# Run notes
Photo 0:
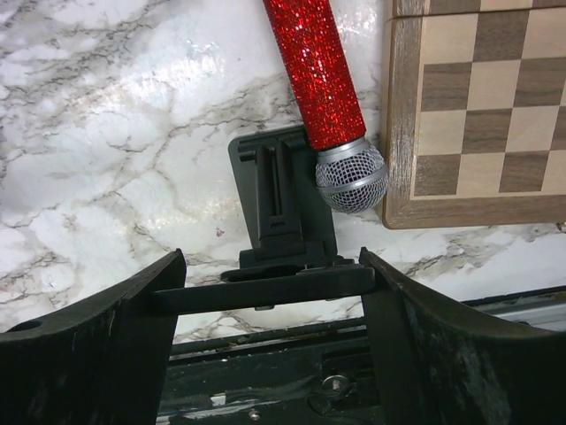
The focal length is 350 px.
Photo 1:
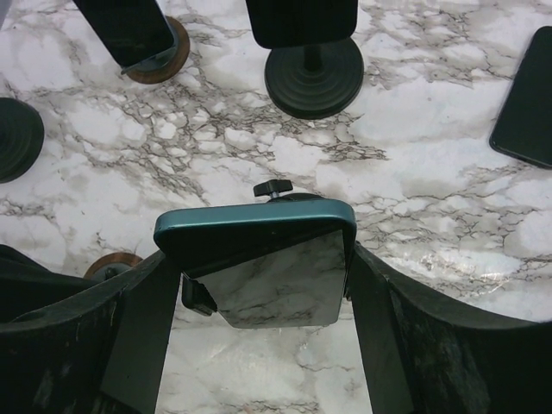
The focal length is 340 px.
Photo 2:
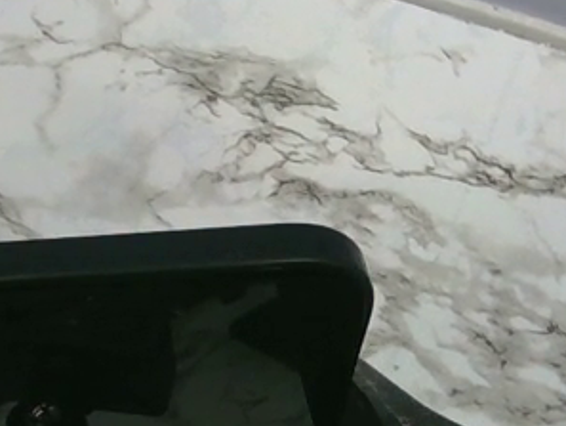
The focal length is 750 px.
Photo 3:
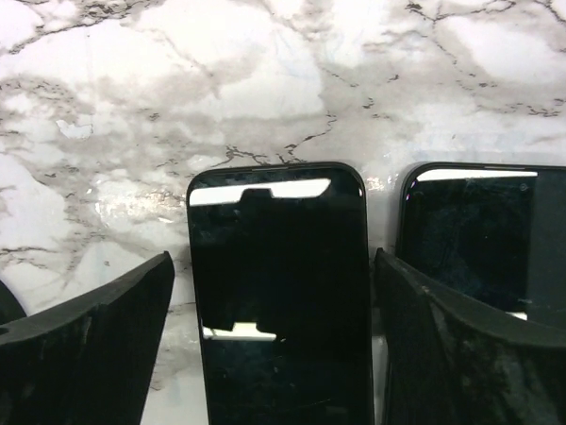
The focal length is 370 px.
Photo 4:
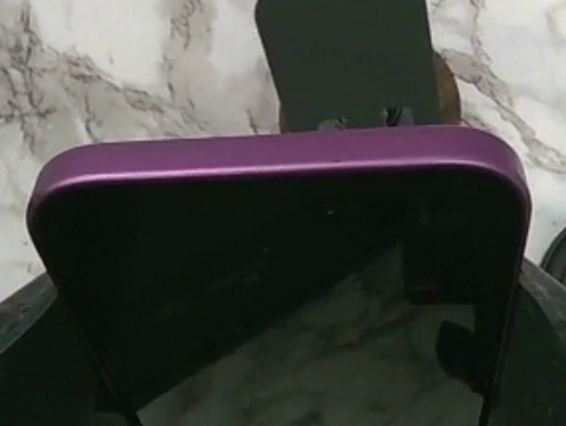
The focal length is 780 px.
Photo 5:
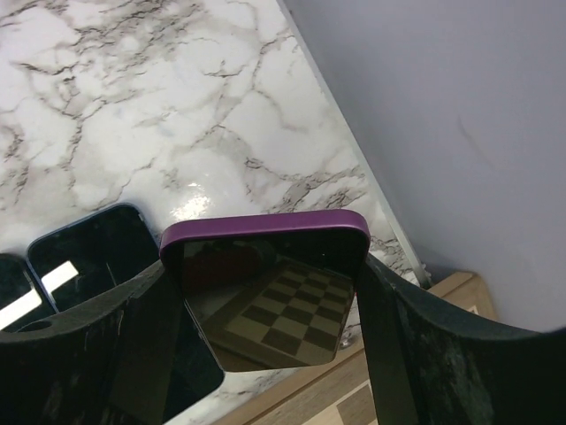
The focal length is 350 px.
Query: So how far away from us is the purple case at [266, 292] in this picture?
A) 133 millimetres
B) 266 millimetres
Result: A
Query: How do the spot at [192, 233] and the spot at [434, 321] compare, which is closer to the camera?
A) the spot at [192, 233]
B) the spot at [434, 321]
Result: B
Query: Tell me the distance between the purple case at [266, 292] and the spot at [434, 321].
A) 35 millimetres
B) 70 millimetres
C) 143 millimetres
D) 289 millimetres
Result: B
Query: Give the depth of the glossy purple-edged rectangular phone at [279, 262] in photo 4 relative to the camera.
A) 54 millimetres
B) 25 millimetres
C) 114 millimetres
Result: C
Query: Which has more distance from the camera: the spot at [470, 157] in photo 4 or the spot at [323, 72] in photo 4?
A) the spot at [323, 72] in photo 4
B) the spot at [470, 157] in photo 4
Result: A
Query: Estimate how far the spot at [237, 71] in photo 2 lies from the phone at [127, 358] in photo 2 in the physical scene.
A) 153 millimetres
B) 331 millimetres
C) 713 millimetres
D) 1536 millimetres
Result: B
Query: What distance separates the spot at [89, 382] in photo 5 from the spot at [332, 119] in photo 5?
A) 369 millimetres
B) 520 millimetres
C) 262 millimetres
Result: C
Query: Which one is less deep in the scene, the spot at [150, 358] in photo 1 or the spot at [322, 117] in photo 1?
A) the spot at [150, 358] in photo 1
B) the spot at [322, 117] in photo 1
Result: A
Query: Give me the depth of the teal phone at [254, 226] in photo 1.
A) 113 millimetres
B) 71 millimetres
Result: A
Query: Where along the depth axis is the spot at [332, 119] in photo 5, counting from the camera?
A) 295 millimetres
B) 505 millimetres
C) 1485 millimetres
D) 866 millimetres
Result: A
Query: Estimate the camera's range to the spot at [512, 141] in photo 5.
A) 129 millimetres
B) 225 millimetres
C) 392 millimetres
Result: B
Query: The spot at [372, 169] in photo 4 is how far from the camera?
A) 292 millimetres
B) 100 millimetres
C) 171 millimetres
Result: B
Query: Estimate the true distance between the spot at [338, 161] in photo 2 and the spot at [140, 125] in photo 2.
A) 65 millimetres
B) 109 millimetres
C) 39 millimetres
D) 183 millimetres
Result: B
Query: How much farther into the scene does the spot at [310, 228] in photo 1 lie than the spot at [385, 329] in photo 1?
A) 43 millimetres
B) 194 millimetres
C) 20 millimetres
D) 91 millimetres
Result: C
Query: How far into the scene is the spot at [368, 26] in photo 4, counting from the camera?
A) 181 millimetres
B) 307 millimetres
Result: B
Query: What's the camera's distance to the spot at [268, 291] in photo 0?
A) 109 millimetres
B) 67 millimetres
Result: A
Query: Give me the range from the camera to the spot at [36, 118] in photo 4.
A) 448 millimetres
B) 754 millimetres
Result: A
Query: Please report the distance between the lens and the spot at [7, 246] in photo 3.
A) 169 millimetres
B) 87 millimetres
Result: A
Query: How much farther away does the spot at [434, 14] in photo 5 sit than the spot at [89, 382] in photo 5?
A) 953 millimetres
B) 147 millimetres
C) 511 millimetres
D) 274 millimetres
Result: B
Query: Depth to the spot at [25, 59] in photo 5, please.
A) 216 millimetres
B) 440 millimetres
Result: A
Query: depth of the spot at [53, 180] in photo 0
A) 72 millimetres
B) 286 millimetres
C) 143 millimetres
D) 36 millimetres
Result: B
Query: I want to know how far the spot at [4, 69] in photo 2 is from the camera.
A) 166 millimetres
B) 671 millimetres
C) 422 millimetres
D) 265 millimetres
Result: C
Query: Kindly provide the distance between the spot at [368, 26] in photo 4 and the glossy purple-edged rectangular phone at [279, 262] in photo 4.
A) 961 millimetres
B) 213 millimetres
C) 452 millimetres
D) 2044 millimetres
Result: B
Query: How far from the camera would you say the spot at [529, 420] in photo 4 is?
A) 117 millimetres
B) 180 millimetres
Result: A
